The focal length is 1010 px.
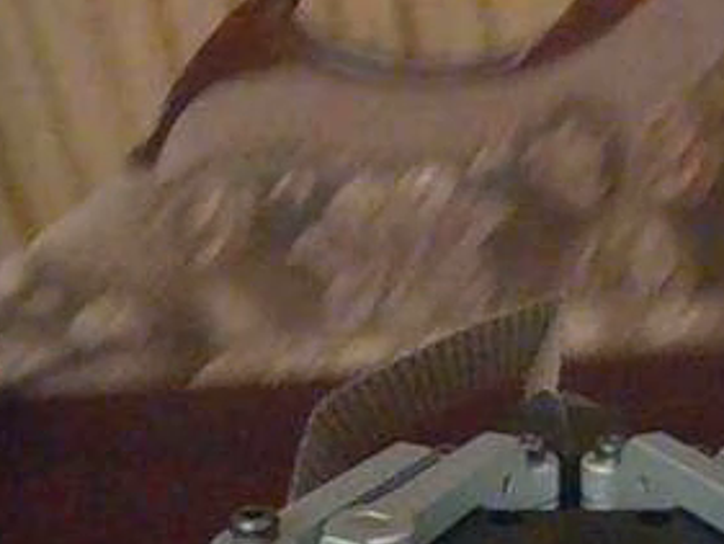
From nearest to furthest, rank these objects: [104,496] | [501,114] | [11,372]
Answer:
[104,496]
[11,372]
[501,114]

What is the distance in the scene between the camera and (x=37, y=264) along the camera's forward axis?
1.494m

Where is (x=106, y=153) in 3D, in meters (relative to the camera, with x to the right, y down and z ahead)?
(-0.602, -0.289, 2.504)

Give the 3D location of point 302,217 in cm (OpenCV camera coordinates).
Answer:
(-8.3, -8.2, 151.0)

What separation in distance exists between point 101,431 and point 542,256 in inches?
38.53

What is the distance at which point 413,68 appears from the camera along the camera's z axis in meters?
1.679

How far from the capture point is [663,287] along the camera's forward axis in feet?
4.458

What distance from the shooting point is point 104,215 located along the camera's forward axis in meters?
1.672

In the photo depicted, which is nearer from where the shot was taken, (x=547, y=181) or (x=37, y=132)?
(x=547, y=181)

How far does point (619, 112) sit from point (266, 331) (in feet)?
2.055

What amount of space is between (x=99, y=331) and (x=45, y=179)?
1248 millimetres

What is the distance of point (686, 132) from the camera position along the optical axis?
1.320 m

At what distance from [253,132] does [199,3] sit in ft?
2.390

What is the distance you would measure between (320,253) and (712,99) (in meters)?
0.604

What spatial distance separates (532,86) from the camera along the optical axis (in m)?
1.594

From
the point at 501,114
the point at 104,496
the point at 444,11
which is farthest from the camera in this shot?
the point at 444,11

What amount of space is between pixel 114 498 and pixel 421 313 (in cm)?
102.2

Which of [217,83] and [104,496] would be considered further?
[217,83]

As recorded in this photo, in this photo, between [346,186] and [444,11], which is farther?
[444,11]

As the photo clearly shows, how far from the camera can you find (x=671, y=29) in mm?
1502

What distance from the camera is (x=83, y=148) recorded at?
2.510 meters

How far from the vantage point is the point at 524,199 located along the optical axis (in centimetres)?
143.5

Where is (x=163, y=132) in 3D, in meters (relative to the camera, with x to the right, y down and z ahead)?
(-0.339, -0.245, 1.798)
